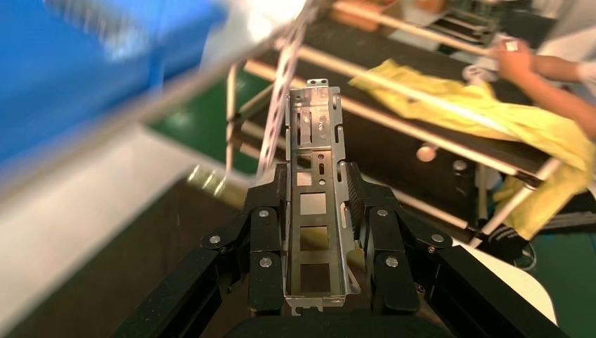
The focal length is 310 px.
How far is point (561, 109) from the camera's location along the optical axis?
3.290 feet

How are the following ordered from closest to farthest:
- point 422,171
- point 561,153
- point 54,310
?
1. point 54,310
2. point 561,153
3. point 422,171

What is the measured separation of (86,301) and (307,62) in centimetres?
89.3

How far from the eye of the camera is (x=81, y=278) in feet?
1.584

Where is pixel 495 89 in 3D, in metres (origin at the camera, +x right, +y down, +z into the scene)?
(0.798, -0.337, 1.232)

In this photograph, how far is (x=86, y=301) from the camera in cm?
46.4

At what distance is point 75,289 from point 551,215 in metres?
1.247

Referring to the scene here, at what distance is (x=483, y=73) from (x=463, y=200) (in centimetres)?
55.7

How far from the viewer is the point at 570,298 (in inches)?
62.23

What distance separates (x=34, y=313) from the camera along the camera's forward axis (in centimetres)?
43.9

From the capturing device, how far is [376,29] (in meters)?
1.466

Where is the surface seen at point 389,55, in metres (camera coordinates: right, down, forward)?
(0.385, -0.496, 1.288)

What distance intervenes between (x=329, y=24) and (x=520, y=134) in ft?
2.933

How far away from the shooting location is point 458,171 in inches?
58.63

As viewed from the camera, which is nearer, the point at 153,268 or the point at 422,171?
the point at 153,268

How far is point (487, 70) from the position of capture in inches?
52.10

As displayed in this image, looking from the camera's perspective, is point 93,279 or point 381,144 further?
point 381,144

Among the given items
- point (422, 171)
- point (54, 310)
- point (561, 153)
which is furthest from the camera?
point (422, 171)

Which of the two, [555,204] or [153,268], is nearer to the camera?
[153,268]

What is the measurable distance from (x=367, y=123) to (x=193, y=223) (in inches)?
45.43

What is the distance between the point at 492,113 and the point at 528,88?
0.318 meters

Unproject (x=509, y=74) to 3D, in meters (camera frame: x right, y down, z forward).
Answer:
(0.799, -0.370, 1.146)

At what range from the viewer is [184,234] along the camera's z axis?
22.16 inches
